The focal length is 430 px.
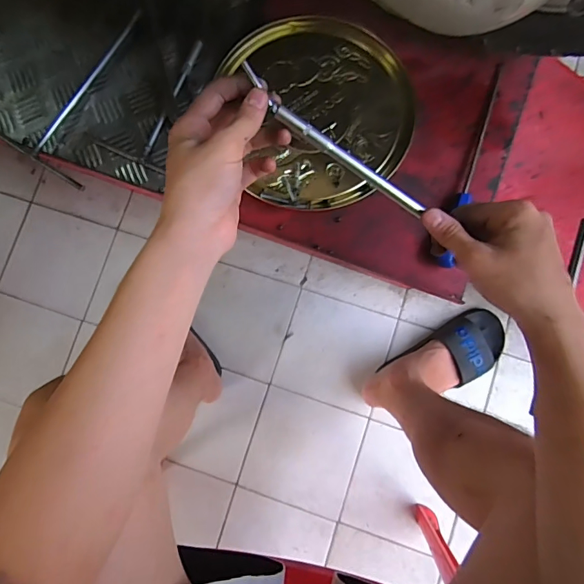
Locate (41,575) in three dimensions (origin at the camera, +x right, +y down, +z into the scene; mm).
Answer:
(-141, 160, 233)

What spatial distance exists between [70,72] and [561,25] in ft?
1.954

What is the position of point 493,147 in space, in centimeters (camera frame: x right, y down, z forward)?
(25.5, -18.3, 57.5)

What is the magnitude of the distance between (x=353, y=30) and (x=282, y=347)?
0.536m

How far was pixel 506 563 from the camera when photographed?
359 millimetres

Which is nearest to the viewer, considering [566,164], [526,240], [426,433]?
[526,240]

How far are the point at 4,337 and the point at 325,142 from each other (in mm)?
850

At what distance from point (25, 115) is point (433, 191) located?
556 millimetres

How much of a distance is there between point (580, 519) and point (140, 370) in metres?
0.297

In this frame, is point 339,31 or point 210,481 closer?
point 339,31

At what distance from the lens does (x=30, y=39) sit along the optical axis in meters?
0.590

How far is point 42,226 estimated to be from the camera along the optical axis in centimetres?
88.3

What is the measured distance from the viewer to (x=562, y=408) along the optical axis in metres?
0.304

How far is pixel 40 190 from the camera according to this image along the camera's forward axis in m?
0.886

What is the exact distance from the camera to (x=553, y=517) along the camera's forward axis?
0.302 m

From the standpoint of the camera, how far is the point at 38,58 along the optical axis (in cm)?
58.4

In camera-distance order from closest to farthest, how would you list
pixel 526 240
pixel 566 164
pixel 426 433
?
1. pixel 526 240
2. pixel 426 433
3. pixel 566 164

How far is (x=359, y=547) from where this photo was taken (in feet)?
2.627

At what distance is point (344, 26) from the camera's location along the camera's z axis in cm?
58.5

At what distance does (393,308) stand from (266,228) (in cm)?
40.2

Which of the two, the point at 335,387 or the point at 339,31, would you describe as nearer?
the point at 339,31

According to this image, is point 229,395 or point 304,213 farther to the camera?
point 229,395

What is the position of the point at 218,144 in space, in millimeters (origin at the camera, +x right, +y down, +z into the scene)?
(-50, -99, 290)
